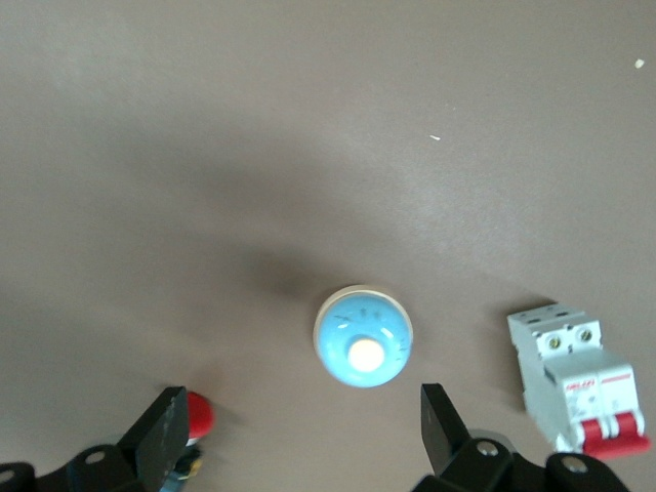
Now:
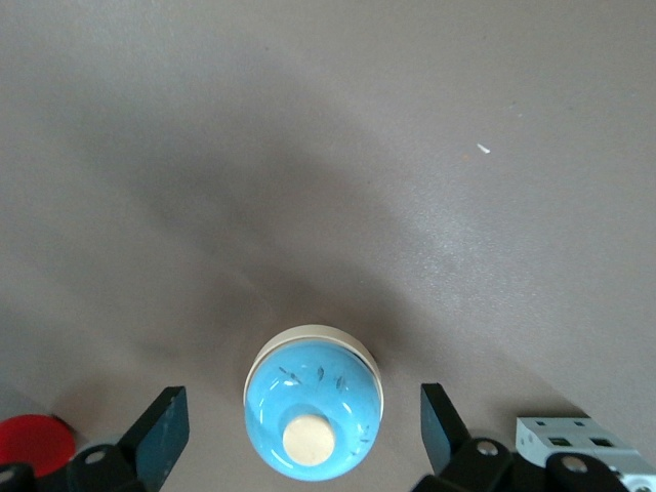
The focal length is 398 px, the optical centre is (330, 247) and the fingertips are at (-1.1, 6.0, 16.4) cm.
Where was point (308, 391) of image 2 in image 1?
[358, 325]
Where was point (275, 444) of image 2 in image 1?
[345, 364]
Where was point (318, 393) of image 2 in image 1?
[365, 324]
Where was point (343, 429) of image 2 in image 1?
[387, 344]
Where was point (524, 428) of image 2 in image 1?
[512, 321]
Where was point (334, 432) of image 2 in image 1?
[382, 346]
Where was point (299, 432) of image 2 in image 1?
[359, 350]
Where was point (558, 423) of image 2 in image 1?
[535, 311]
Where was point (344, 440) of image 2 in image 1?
[390, 350]
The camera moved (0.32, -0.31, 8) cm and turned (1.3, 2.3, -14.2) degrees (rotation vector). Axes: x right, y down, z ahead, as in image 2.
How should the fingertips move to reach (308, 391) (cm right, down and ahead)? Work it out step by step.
In image 1: (358, 325)
Lens distortion: small
Without the rotation = (358, 325) rotated by (-1.3, -2.3, 14.2) degrees = (321, 337)
Disparity in y = 337 − 391 = -54 px
Pixels from centre = 337 − 247 = 90 px
Depth = (focal length × move down − pixels from centre × move ahead) / disparity = (398 × (-0.31) − 90 × 8) / (-54) = (-123.38 − 720) / (-54) = -843.38 / (-54) = 15.6 cm
Right of the camera = (x − centre x) × depth / focal length = (308 − 330) × 15.6 / 398 = -0.9 cm
Down from the camera = (y − centre y) × depth / focal length = (391 − 247) × 15.6 / 398 = 5.6 cm
From the fingertips = (right, down, depth) − fingertips = (-0.9, 5.6, 15.6) − (-1.1, 6.0, 16.4) = (0.2, -0.4, -0.8) cm
Between the fingers? yes
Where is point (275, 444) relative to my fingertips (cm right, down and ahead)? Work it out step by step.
In image 1: (345, 364)
Lens distortion: small
Without the rotation = (345, 364) rotated by (-1.3, -2.3, 14.2) degrees = (299, 372)
Disparity in y = 372 − 444 = -72 px
Pixels from centre = 372 − 247 = 125 px
Depth = (focal length × move down − pixels from centre × move ahead) / disparity = (398 × (-0.31) − 125 × 8) / (-72) = (-123.38 − 1000) / (-72) = -1123.38 / (-72) = 15.6 cm
Right of the camera = (x − centre x) × depth / focal length = (275 − 330) × 15.6 / 398 = -2.2 cm
Down from the camera = (y − centre y) × depth / focal length = (444 − 247) × 15.6 / 398 = 7.7 cm
From the fingertips = (right, down, depth) − fingertips = (-2.2, 7.7, 15.6) − (-1.1, 6.0, 16.4) = (-1.1, 1.7, -0.8) cm
Between the fingers? maybe
